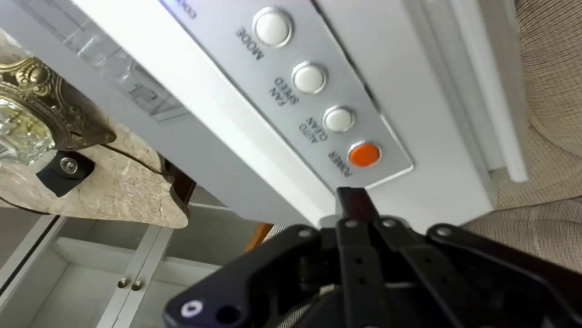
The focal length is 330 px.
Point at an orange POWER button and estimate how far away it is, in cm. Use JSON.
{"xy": [363, 155], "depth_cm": 16.8}
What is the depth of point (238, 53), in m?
0.133
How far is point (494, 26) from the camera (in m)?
0.157
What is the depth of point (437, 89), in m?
0.146
